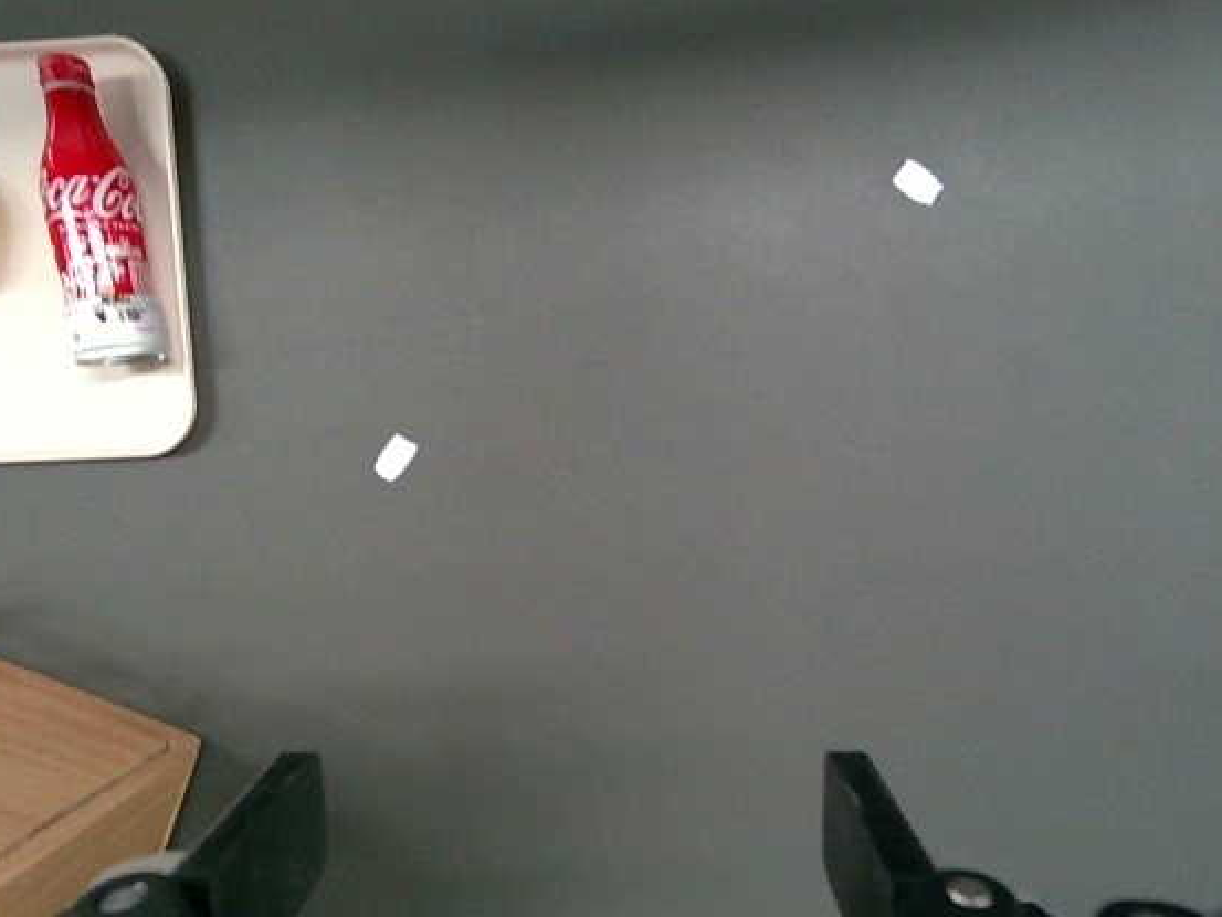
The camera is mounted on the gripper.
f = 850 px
**How far does the tray at [34, 420] lie from the point of view of this shot? Use a full sentence.**
In camera coordinates, the tray at [34, 420] has a depth of 56.6 centimeters.

**What is the maximum extent of the coke bottle at [93, 206]? Use a full sentence.**
The estimate for the length of the coke bottle at [93, 206] is 18.9 centimeters.

